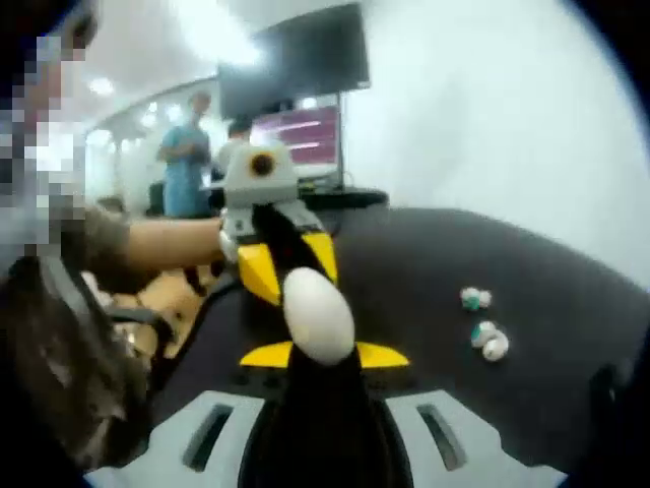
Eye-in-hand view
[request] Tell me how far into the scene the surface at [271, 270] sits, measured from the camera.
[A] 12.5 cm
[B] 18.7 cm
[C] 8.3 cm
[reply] A
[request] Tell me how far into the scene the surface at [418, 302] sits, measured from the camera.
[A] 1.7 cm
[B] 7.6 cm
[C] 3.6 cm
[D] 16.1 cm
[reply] D
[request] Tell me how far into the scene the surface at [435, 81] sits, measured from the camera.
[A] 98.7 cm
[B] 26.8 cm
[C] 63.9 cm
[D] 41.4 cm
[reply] C
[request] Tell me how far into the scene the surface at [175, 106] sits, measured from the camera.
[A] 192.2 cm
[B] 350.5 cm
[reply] A
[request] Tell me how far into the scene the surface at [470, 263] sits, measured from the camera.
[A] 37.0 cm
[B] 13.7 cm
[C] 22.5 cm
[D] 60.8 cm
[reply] C
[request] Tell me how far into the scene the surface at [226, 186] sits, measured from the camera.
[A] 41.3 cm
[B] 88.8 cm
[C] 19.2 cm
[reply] C
